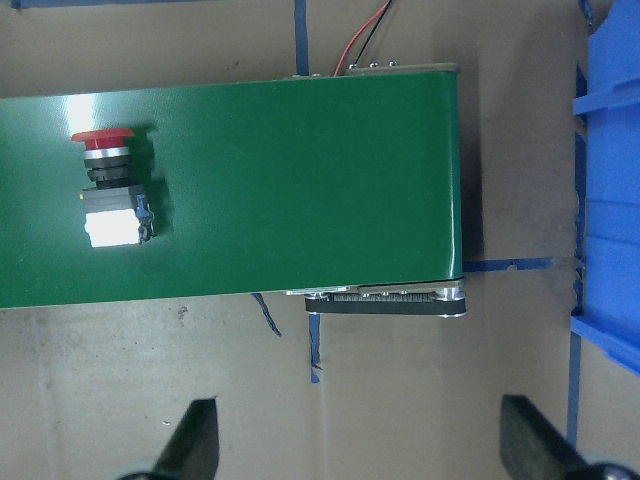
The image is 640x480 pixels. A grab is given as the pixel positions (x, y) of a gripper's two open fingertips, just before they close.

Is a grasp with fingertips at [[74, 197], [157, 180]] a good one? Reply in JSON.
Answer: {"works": true}

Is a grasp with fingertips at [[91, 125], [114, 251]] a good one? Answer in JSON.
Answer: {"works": true}

